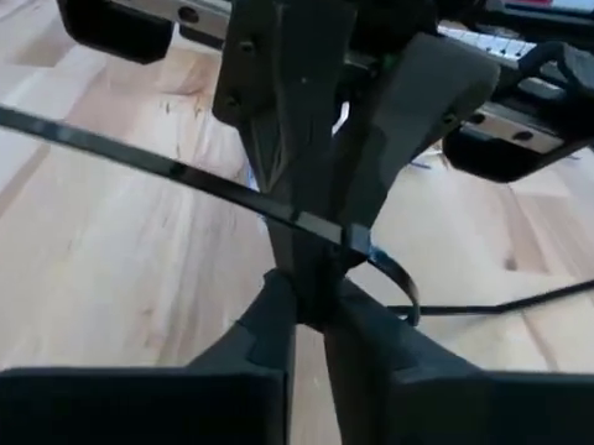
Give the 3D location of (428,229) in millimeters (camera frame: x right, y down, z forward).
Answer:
(75, 4, 233)

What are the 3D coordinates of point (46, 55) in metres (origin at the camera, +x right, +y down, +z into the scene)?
(-0.208, -0.139, 0.318)

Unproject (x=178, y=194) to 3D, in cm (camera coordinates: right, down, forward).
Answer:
(-6.7, -1.6, 22.3)

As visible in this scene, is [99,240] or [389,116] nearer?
[389,116]

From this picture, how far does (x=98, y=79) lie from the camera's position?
0.984 ft

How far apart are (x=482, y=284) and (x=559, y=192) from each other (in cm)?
12.0

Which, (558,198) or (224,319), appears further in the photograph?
(558,198)

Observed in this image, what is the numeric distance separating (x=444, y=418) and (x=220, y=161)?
0.226 metres

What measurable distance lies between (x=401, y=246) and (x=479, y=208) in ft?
0.227

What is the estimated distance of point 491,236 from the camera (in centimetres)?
23.6

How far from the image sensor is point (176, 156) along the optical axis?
0.808ft

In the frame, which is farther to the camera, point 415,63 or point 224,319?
point 224,319

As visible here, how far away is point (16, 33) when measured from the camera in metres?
0.338

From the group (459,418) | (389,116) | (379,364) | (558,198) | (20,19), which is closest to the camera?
(459,418)

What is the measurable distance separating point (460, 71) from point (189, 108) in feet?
0.708

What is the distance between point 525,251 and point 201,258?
17.9cm

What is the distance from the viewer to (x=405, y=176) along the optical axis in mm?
267

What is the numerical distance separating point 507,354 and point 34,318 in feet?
0.670

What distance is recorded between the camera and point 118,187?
0.722 ft

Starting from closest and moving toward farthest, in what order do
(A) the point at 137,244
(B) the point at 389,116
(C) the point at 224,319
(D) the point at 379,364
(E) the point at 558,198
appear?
1. (D) the point at 379,364
2. (B) the point at 389,116
3. (C) the point at 224,319
4. (A) the point at 137,244
5. (E) the point at 558,198

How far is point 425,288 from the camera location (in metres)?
0.202

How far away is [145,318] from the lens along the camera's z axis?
0.167 meters

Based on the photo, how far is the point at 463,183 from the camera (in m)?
0.270
